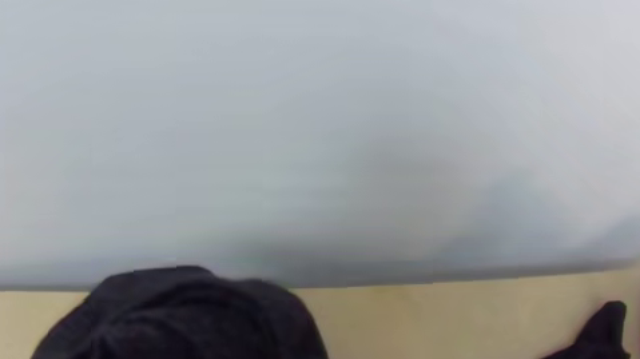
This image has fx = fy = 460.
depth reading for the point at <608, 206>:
540 mm
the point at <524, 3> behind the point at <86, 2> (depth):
73 mm
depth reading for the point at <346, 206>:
393 mm
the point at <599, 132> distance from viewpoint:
410 mm
